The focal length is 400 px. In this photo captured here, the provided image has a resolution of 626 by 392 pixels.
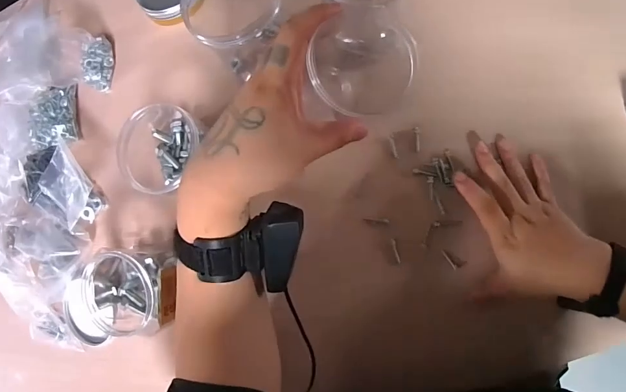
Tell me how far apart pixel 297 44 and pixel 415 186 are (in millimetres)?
204

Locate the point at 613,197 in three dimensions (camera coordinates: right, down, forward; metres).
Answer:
(0.361, -0.001, 0.383)

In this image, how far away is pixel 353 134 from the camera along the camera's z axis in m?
0.31

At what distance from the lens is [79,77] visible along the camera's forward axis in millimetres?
434

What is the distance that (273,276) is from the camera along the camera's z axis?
0.32 metres

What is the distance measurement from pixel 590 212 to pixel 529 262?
0.14 meters

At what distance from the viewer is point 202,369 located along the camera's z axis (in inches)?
12.47

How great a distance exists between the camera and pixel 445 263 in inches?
15.66

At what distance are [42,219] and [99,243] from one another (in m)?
0.10

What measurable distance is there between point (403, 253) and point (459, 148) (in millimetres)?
126

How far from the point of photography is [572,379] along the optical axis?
0.52 meters

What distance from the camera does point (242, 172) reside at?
0.28 m

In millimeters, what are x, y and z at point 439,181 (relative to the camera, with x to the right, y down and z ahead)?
(132, -15, 403)

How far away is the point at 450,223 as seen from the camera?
1.312 ft

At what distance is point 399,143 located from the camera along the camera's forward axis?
409mm

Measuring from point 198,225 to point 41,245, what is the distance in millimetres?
305

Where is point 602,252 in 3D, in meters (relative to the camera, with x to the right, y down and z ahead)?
(0.269, 0.051, 0.298)

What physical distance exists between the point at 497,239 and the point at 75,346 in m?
0.53
